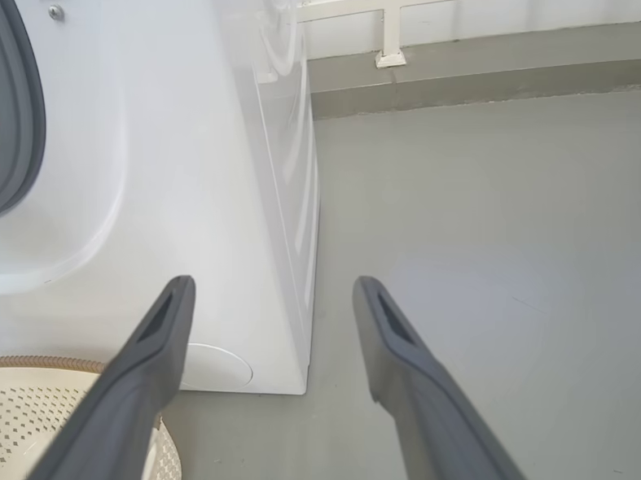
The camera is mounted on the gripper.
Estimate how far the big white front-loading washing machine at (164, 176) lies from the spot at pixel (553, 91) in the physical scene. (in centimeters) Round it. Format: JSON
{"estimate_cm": 88}

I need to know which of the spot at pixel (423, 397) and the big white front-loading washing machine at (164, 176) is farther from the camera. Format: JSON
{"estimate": "big white front-loading washing machine at (164, 176)"}

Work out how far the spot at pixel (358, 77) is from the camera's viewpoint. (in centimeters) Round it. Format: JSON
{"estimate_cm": 84}

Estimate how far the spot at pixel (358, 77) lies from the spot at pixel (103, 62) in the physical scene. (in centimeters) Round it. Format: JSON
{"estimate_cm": 71}

